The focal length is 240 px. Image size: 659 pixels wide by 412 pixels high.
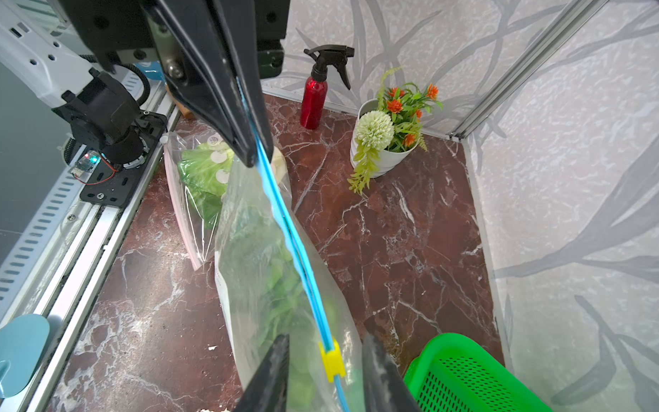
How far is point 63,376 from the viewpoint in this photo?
310mm

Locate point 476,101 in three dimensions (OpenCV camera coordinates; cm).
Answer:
(39.3, -26.0, 65.1)

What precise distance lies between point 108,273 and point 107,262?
0.055ft

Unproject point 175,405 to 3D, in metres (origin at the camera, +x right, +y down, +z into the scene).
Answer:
(-0.214, 0.259, 0.325)

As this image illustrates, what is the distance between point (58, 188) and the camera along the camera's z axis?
1.303ft

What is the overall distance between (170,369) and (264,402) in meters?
0.390

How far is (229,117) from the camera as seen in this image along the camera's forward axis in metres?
0.098

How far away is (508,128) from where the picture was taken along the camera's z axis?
1.916 feet

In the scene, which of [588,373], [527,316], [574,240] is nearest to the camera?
[588,373]

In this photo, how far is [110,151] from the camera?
391 millimetres

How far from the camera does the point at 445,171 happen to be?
620 mm

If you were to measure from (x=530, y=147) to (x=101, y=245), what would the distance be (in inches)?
32.75

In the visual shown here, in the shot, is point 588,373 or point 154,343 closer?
point 154,343

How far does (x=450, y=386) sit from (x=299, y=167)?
47.2cm

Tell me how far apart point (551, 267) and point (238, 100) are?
0.580m

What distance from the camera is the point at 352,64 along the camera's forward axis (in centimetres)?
59.8

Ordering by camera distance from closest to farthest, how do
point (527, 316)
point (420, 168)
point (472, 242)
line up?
1. point (527, 316)
2. point (472, 242)
3. point (420, 168)

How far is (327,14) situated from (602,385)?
2.491ft

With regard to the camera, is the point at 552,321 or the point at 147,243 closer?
the point at 147,243

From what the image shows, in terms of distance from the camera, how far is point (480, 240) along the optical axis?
0.558m

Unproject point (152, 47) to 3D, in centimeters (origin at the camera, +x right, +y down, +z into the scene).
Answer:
(-9.4, -7.8, 12.5)

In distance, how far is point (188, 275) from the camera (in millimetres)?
392

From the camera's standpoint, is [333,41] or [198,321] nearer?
[198,321]
